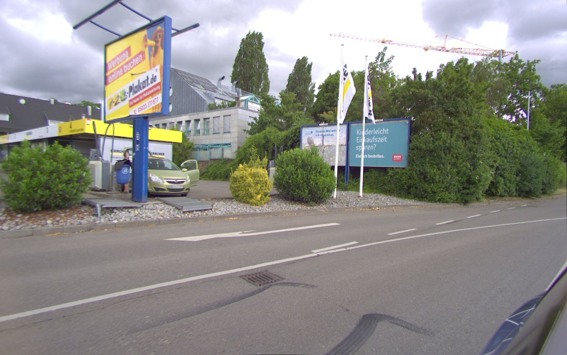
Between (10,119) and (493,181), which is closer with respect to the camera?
(493,181)

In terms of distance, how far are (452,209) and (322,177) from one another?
6.51m

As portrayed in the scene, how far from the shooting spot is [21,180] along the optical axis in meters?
6.48

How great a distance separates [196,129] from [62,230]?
3095cm

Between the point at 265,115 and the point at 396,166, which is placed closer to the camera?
the point at 396,166

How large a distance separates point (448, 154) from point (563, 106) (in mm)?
58583

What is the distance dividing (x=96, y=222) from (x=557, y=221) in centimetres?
1451

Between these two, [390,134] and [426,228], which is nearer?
[426,228]

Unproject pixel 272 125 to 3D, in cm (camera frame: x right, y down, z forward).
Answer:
(-66, -421, 2659)

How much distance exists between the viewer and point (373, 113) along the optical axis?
18.5 m

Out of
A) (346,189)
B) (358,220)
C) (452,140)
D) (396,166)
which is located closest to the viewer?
(358,220)

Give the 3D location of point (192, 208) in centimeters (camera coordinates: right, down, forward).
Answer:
(-258, 98, 872)

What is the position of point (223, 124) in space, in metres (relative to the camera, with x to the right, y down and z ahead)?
(-6.28, -5.33, 32.84)

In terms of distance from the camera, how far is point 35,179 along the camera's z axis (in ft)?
21.3

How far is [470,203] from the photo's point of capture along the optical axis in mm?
16159

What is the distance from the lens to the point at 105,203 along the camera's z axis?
295 inches

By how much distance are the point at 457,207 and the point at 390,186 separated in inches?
153

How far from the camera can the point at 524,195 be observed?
2046cm

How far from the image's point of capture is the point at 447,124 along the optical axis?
15554 millimetres

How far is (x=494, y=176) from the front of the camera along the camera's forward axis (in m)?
17.9

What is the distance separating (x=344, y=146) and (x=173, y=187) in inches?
481

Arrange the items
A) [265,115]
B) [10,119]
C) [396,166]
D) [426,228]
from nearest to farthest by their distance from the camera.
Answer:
[426,228], [396,166], [265,115], [10,119]

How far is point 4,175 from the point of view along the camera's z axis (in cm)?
665
